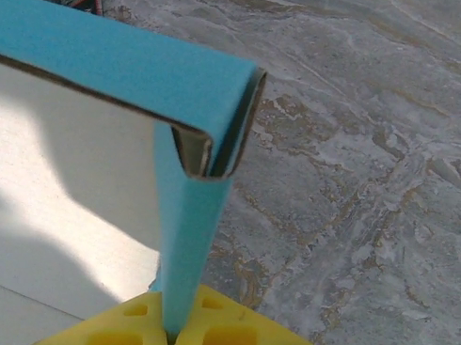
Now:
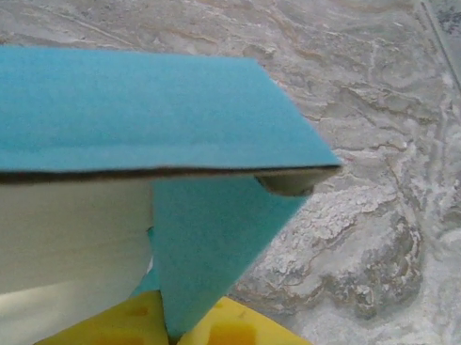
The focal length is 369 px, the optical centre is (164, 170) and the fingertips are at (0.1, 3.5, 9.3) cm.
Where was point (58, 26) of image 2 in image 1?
[280, 63]
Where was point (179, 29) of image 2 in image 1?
[406, 92]
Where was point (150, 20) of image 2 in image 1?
[376, 76]
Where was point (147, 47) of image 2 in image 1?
[361, 102]
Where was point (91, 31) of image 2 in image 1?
[309, 74]
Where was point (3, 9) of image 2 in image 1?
[238, 40]
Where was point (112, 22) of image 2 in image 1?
[334, 70]
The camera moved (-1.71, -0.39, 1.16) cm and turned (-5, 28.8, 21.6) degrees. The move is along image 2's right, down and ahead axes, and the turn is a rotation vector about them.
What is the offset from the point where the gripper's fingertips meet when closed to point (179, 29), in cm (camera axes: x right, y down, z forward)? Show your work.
Match in image 1: (406, 92)
Lens distortion: small, but the shift is too small to rely on once the turn is undone
Depth ≈ 30.9 cm
Right of the camera = (x - centre x) * depth / focal length = (179 - 164) * 30.9 / 369 = 1.3 cm
Down from the camera = (y - centre y) * depth / focal length = (29 - 170) * 30.9 / 369 = -11.8 cm
From the fingertips = (right, down, depth) - fingertips = (1.3, -11.8, 30.9) - (0.1, 3.5, 9.3) = (1.2, -15.3, 21.6) cm
Would closing now pinch that exact spot? no
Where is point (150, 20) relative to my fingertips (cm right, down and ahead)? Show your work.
Match in image 1: (376, 76)
Lens distortion: small, but the shift is too small to rely on once the turn is undone
Depth ≈ 30.3 cm
Right of the camera ≈ -1.2 cm
Down from the camera ≈ -12.5 cm
From the fingertips = (right, down, depth) - fingertips = (-1.2, -12.5, 30.3) - (0.1, 3.5, 9.3) = (-1.3, -16.0, 21.0) cm
Would closing now pinch that exact spot? no
